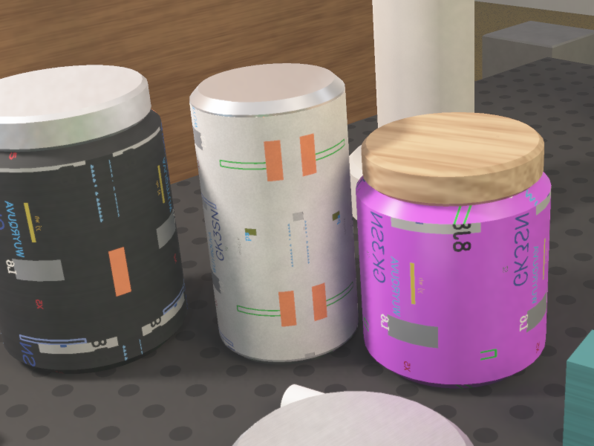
I need the actual distance from the can at column 278, row 209 to the jar at column 85, row 221, not the on-screen one. Report lengths in centimetres. A rough figure will do. Return JSON.
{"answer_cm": 8}
Depth of the jar at column 85, row 221 from the viewer, in centimetres? A rough figure will do. Return JSON.
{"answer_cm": 39}
Let me know whether the can at column 278, row 209 is farther from the camera than 30cm. Return JSON.
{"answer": true}
How much distance lies between the surface at column 522, row 162 and the surface at column 220, row 91, point to point, in centimetres? A rough figure will do. Return JSON.
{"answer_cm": 13}
Calculate the distance from the surface at column 283, row 107 to the surface at column 0, row 207. Report lengths in centimetres. A rough figure will do. Return JSON.
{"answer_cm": 13}
what depth is the surface at column 472, row 273 at
Report lengths in centimetres. A rough figure will do. Return JSON.
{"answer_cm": 36}
